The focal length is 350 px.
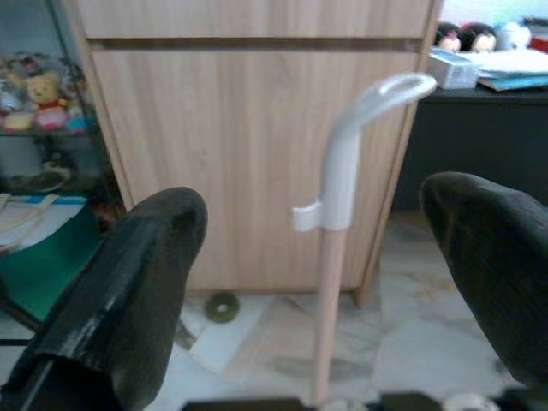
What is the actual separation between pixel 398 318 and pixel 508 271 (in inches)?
38.90

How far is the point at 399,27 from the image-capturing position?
57.7 centimetres

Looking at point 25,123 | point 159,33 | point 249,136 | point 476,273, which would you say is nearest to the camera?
point 476,273

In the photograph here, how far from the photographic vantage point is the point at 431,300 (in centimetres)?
101.0

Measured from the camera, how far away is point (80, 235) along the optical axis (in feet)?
3.013

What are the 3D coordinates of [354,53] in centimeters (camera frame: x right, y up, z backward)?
(13.9, 25.4, -59.4)

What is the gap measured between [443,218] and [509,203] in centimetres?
1.9

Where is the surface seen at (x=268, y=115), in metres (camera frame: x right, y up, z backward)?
(-0.010, 0.161, -0.651)

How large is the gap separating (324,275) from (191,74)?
463 millimetres

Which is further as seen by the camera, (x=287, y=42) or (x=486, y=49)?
(x=486, y=49)

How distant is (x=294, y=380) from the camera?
821mm

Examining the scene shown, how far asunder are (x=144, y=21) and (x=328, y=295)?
515 millimetres

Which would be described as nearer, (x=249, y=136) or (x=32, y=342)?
(x=32, y=342)

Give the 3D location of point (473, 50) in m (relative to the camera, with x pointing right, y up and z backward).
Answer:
(0.598, 0.455, -1.039)

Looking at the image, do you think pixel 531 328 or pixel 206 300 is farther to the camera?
pixel 206 300

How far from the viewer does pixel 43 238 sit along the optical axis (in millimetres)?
850

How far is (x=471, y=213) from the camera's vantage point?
0.079 meters

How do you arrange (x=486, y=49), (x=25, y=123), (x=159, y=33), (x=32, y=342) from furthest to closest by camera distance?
(x=486, y=49) > (x=25, y=123) > (x=159, y=33) > (x=32, y=342)

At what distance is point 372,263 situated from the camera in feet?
2.897

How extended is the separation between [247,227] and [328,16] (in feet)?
1.507

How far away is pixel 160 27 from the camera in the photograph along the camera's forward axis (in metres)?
0.560

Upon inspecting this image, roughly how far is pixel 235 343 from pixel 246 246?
265mm

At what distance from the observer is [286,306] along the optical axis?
98.2 centimetres
